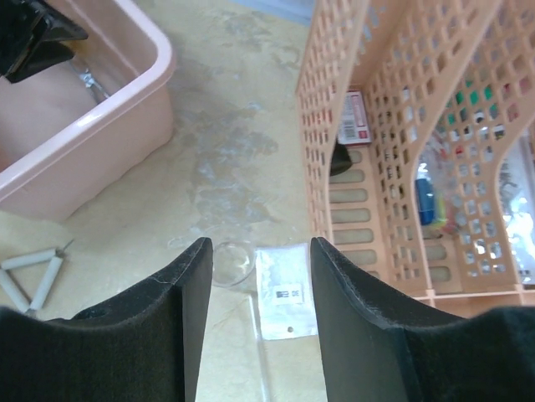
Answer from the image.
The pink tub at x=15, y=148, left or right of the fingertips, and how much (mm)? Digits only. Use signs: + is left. 284
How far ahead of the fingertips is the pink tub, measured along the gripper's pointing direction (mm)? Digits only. 228
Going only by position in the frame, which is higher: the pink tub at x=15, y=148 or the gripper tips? the pink tub at x=15, y=148
